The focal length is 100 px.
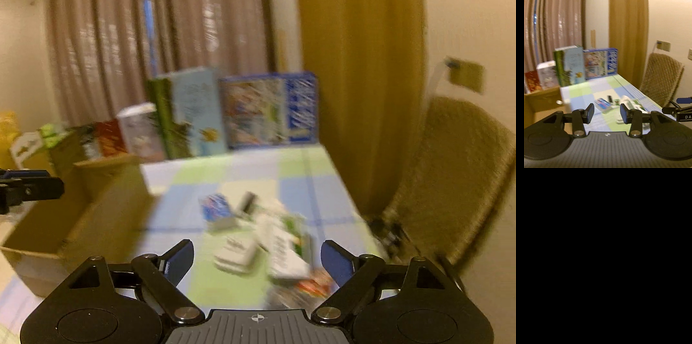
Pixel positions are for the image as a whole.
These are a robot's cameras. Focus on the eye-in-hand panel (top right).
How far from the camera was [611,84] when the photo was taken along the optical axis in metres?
0.717

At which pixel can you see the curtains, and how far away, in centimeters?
(539, 38), 105.2 centimeters

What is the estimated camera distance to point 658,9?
2.249 ft

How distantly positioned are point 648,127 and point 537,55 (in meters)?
1.619

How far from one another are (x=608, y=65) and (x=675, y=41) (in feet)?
2.267

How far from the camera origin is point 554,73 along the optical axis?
23.12 inches

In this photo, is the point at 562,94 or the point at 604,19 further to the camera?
the point at 604,19

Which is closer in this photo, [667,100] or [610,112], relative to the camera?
[610,112]

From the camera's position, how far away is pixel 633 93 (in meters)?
0.620

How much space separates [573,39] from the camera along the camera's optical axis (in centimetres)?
138.6

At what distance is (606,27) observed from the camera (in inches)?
30.09

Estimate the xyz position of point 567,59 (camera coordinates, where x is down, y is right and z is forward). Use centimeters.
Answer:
(-16.4, -27.0, 58.9)

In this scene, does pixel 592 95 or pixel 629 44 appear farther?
pixel 629 44

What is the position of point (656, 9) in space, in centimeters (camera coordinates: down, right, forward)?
(-80.1, 52.3, 71.0)

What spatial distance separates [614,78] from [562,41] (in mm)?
1059

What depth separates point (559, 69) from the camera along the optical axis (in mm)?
593

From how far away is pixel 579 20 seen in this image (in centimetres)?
123.8

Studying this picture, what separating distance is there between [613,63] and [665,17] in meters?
0.742
